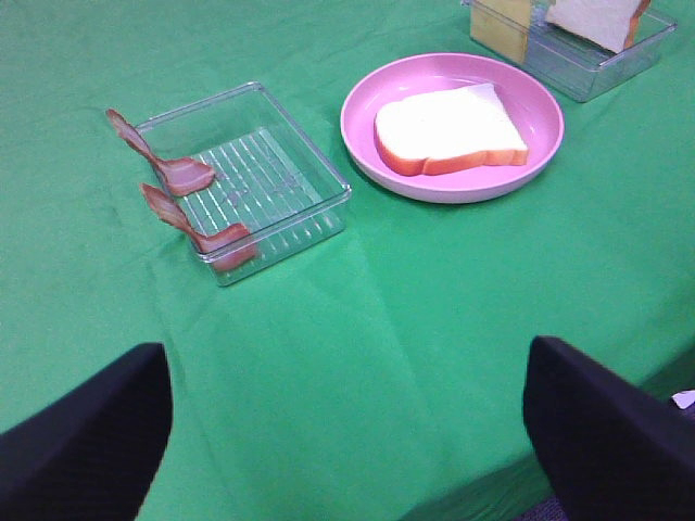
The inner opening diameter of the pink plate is 7.5 in.
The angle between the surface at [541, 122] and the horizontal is 44 deg.
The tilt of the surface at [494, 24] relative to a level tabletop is 87 deg.
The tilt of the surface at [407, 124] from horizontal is 3 deg.
